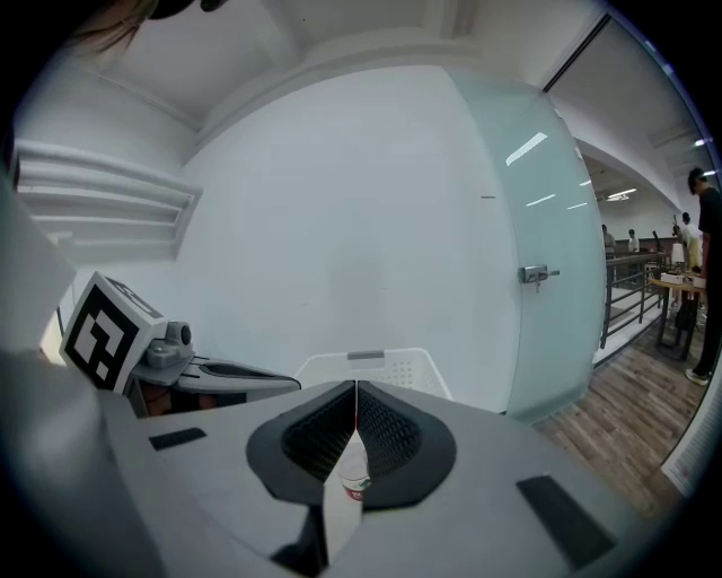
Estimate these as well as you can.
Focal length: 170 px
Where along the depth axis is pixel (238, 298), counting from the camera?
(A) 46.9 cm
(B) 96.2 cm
B
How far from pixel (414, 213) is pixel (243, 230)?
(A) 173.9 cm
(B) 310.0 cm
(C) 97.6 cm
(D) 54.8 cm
C
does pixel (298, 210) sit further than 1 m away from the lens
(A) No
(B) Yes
A
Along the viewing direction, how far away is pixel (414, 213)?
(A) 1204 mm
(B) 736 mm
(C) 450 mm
B
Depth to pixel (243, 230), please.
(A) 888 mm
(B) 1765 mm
A
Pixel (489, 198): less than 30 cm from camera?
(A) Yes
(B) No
B
